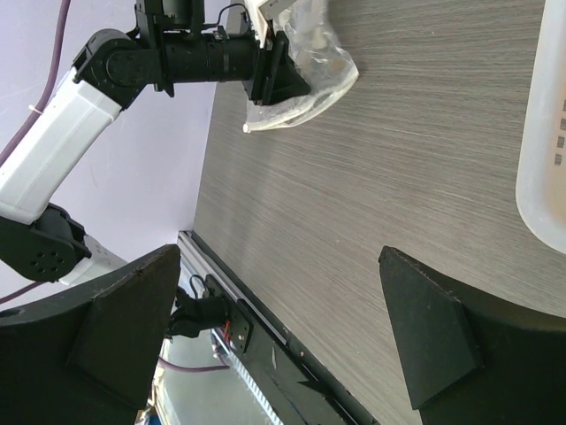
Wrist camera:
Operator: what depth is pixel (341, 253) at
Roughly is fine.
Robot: Depth: 0.46m.
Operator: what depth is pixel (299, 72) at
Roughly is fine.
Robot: Depth: 0.51m.
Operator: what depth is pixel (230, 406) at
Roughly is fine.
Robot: Depth: 0.70m.
